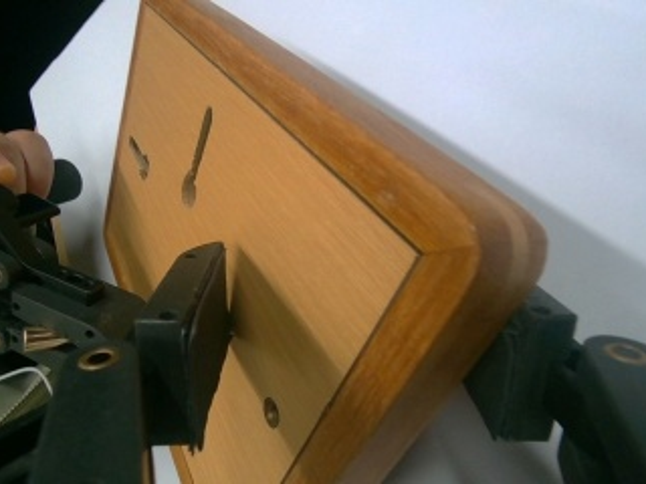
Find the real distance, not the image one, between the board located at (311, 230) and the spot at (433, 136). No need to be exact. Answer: around 10 cm
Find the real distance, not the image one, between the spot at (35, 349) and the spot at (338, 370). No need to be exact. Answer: around 10 cm
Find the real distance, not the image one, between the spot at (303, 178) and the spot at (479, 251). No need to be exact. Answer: around 4 cm
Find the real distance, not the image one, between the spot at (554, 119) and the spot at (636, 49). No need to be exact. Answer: around 3 cm
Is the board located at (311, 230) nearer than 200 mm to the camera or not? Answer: yes
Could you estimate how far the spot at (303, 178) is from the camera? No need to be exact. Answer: around 9 cm
